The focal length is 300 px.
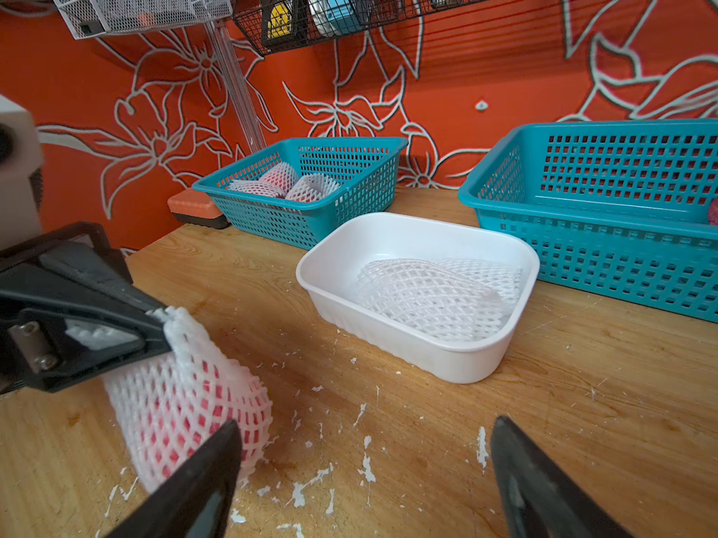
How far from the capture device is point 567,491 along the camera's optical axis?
0.065 meters

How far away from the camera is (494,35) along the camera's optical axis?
0.452 metres

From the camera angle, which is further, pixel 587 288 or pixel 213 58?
pixel 213 58

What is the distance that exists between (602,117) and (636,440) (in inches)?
16.60

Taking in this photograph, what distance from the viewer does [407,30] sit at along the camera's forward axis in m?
0.519

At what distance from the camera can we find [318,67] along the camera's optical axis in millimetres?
663

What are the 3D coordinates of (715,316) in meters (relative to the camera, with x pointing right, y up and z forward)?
(0.321, -0.040, 0.262)

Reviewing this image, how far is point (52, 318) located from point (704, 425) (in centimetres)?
41.9

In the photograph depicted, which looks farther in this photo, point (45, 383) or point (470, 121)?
point (470, 121)

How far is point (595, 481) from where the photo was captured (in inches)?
8.07

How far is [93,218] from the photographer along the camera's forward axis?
2.114 ft

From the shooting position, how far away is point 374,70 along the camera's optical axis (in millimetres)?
593

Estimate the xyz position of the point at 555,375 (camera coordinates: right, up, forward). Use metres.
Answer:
(0.177, -0.089, 0.267)

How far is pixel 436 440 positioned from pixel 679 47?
52.1 centimetres

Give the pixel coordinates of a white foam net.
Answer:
(188, 396)

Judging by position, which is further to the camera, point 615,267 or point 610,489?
point 615,267

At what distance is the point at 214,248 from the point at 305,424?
43.8 centimetres

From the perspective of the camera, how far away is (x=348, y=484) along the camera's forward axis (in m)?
0.236
